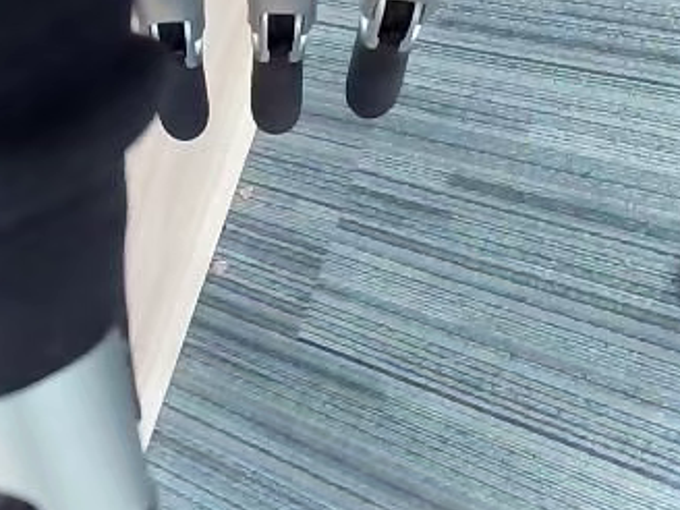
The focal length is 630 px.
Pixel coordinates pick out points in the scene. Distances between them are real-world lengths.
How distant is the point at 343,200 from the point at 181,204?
163 millimetres

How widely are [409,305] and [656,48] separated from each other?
0.302m

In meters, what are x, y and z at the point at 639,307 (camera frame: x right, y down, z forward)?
(0.242, 0.044, 0.574)

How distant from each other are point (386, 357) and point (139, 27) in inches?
19.79

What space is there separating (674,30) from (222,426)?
545 millimetres

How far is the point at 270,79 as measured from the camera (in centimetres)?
18.4

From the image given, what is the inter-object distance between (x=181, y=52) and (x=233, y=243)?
51.1 centimetres

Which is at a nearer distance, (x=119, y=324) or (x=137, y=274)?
(x=119, y=324)

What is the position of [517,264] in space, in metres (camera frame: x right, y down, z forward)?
(0.153, 0.009, 0.597)

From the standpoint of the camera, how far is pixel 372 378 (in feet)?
2.009

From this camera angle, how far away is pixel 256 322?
64.3 cm

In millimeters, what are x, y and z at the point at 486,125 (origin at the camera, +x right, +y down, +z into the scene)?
(131, -120, 618)

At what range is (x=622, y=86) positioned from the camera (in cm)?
59.7

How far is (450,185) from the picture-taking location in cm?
61.8

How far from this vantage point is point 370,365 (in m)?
0.613

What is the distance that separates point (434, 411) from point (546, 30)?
1.188ft

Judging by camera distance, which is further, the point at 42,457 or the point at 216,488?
the point at 216,488

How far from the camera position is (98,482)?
0.221ft

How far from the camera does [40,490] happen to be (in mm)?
65

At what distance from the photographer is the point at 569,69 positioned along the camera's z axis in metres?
0.609

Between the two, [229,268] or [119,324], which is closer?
[119,324]
